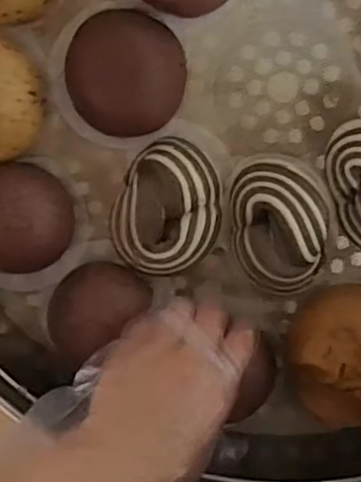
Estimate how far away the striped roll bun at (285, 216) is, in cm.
43.8
